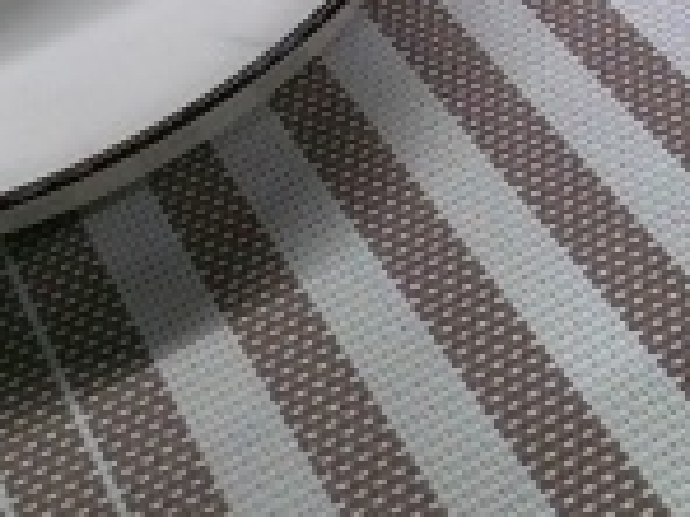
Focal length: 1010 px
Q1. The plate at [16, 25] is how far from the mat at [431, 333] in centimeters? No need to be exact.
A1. That's roughly 8 cm.

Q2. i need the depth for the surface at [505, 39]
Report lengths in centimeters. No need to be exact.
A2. Looks like 16 cm.

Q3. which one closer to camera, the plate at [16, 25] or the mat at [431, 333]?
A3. Looks like the mat.

